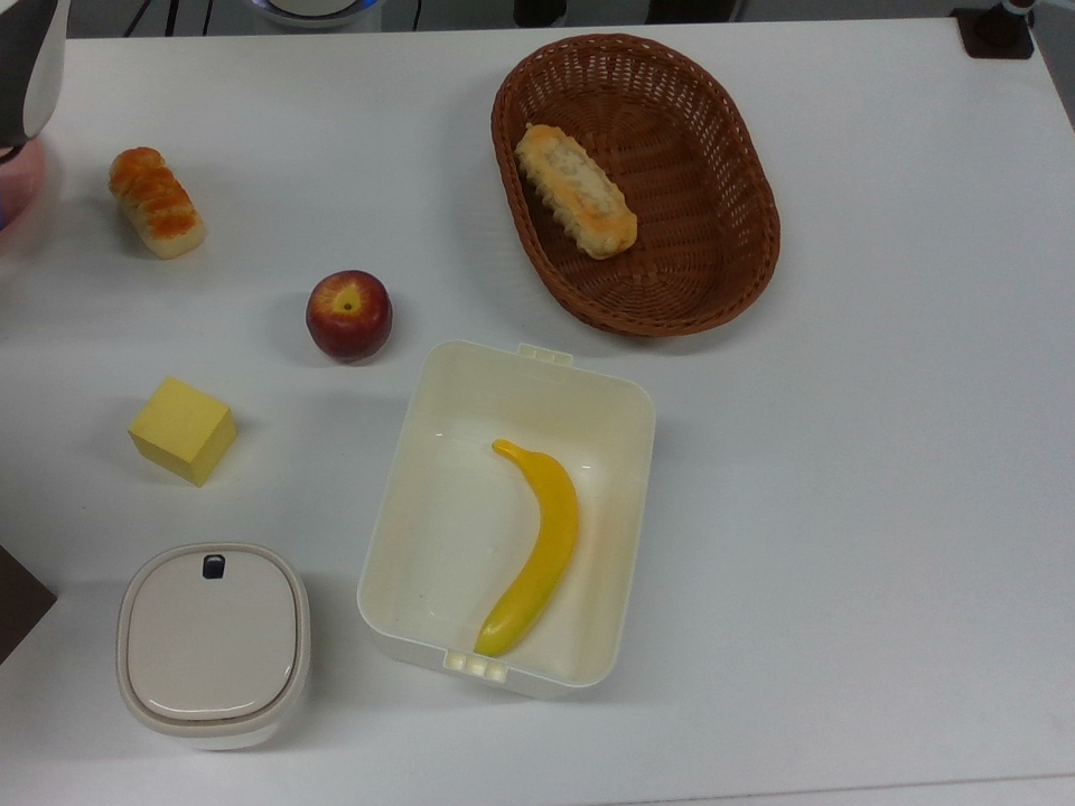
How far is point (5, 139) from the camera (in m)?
0.652
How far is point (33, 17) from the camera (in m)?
0.625
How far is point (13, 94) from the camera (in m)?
0.626
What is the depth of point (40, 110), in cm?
64.9
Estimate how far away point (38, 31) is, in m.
0.630
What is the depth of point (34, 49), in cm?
62.8
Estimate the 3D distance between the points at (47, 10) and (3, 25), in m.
0.031
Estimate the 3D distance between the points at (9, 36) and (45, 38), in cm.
2.6
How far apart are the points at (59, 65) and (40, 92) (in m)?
0.028
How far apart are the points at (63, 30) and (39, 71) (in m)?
0.041
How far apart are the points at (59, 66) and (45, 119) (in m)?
0.035
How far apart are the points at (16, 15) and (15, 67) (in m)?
0.033
